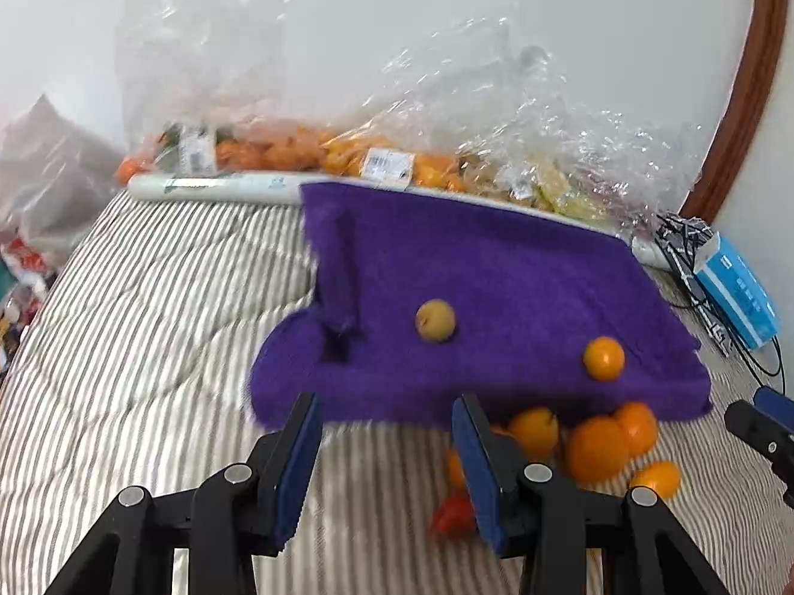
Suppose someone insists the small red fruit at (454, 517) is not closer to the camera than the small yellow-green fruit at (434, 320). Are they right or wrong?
Wrong.
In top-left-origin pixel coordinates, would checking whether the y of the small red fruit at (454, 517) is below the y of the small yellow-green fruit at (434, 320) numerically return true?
No.
